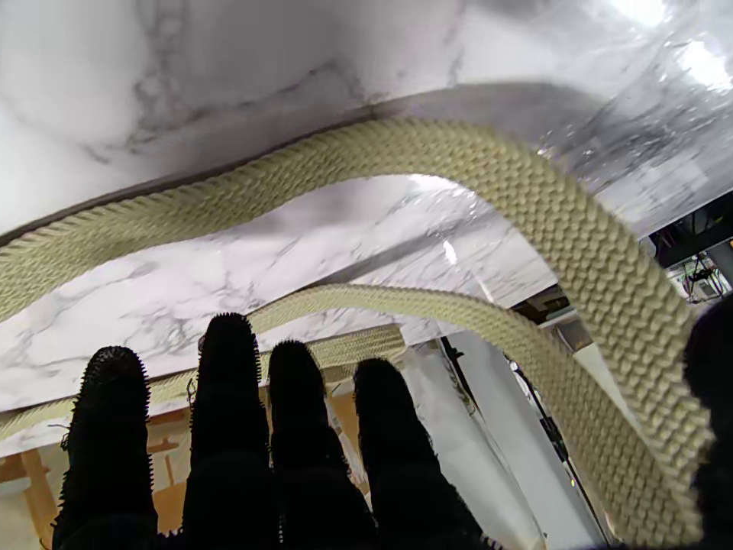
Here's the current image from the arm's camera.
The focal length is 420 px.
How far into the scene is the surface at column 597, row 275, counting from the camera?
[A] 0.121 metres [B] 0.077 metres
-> A
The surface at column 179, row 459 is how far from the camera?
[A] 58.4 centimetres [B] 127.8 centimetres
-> A
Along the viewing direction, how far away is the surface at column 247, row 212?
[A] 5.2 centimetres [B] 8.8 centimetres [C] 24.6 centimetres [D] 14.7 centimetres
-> D
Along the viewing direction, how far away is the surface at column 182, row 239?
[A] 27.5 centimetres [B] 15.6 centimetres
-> B
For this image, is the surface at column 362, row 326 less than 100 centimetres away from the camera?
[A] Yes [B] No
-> A
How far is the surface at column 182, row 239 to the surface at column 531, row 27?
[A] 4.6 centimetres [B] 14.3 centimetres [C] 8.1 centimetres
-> B
